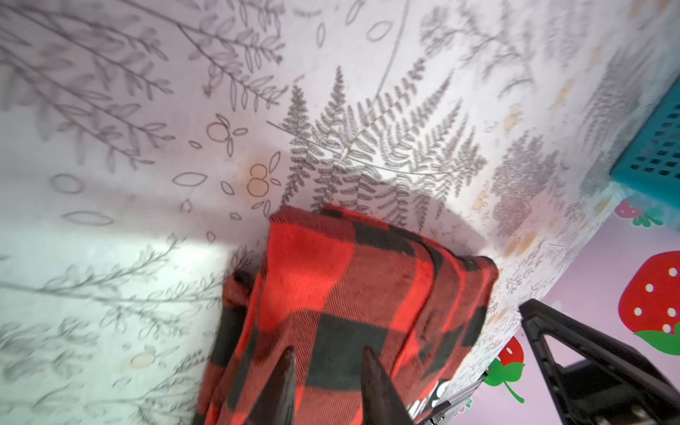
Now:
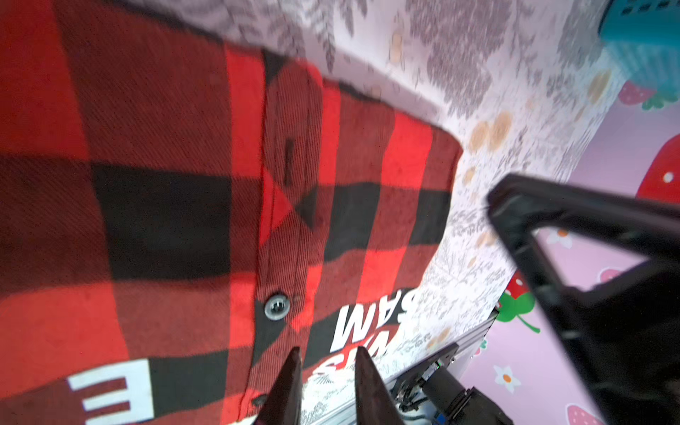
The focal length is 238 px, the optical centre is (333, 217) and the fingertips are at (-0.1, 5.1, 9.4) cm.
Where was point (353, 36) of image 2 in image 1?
[457, 197]
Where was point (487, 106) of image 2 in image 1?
[523, 227]
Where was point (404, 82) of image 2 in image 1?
[477, 219]
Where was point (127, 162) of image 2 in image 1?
[338, 315]
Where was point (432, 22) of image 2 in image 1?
[505, 183]
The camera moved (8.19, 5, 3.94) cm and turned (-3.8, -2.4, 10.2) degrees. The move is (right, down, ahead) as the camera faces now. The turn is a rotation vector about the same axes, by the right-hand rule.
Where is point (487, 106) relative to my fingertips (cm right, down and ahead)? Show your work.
Same point in image 1: (523, 227)
Lens distortion: small, but non-square pixels can throw off triangulation
Estimated depth ≈ 22.1 cm
Right of the camera ≈ 14.4 cm
Down from the camera ≈ -9.7 cm
Offset = (right, down, depth) - fingertips = (14.4, -9.7, 22.1) - (-0.1, 5.1, 9.4) = (14.5, -14.8, 12.7) cm
Between the fingers? no
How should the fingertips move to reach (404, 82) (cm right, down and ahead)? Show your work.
Same point in image 1: (477, 219)
Lens distortion: small, but non-square pixels can throw off triangulation
Estimated depth ≈ 15.9 cm
Right of the camera ≈ 4.8 cm
Down from the camera ≈ -8.5 cm
Offset = (right, down, depth) - fingertips = (4.8, -8.5, 15.9) - (-0.1, 5.1, 9.4) = (4.9, -13.6, 6.5) cm
Between the fingers? no
